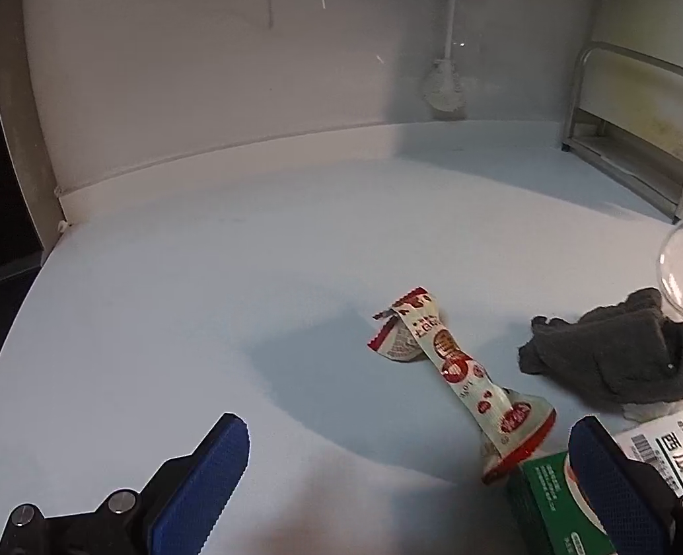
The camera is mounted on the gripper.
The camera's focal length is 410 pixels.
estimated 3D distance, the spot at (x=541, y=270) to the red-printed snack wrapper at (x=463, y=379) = 5.8 inches
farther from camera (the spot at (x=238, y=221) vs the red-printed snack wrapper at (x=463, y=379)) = the spot at (x=238, y=221)
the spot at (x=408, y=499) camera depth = 6.1 inches
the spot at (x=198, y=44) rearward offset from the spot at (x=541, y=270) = 3.0 inches
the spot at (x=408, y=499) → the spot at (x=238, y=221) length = 11.1 inches
